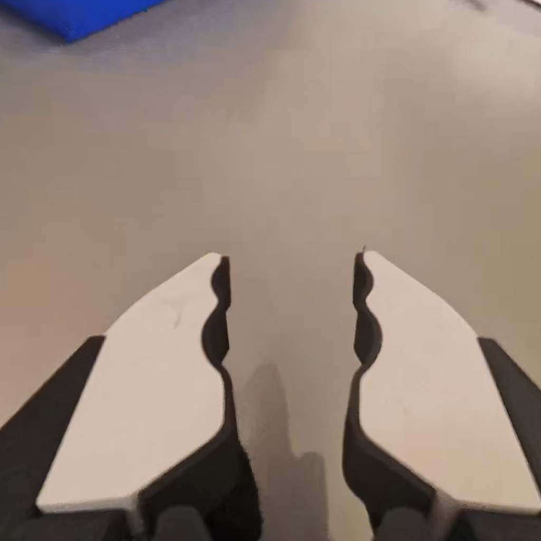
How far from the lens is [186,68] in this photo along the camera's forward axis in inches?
12.61

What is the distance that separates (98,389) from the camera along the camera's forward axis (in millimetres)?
80

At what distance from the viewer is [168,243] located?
229mm

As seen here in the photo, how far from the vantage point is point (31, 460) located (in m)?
0.068

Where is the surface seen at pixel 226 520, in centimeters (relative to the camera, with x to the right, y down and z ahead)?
(-1.6, 9.4, 15.6)

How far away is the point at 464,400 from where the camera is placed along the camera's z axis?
75mm

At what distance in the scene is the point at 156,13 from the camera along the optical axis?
0.360 meters

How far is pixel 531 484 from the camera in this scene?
0.060m

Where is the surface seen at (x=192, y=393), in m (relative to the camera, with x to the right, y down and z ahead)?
(-0.014, 0.023, 0.078)

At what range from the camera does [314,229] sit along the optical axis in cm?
24.0

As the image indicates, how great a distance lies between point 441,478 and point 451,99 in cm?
32.4

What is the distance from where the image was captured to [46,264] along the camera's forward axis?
0.218 m

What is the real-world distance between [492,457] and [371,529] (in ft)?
0.374

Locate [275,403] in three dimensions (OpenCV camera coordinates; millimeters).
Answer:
(3, 58, 182)
